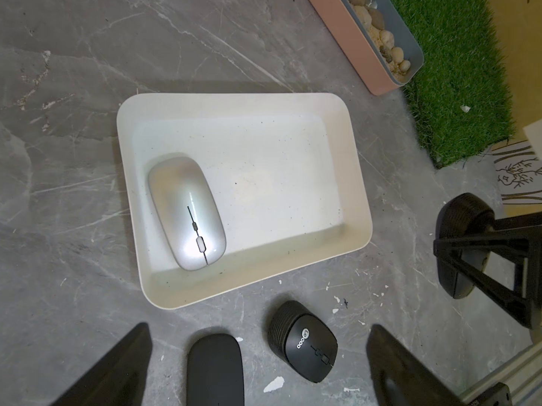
Checking: how far is the surface at column 19, row 284 from my camera right now?
1) 200 mm
2) 414 mm
3) 858 mm
4) 1777 mm
1)
For the log: distance between the surface at column 8, row 232 and the silver mouse at column 185, row 211?
1) 73 mm
2) 149 mm
3) 302 mm
2)
Estimate the distance between the camera and the flat blk mouse at column 215, row 379.
1) 244 mm
2) 134 mm
3) 444 mm
4) 809 mm
1)
Is it the surface at column 4, row 157 or the surface at column 287, row 162 that's closer to the camera?
1) the surface at column 287, row 162
2) the surface at column 4, row 157
2)
What depth does the camera see the silver mouse at column 185, row 211 at?
1) 243 mm
2) 123 mm
1)
How far away from the viewer does the surface at column 198, row 116 sit?
1) 282 mm
2) 157 mm
1)
